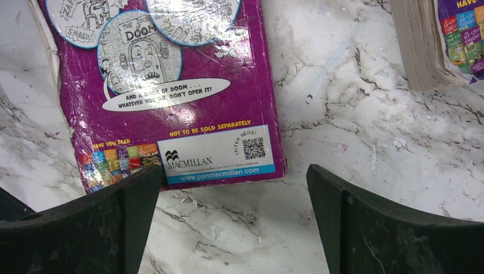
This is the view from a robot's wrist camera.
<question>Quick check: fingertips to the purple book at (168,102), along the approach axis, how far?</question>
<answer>1.0 inches</answer>
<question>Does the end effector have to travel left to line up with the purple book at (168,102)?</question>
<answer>Yes</answer>
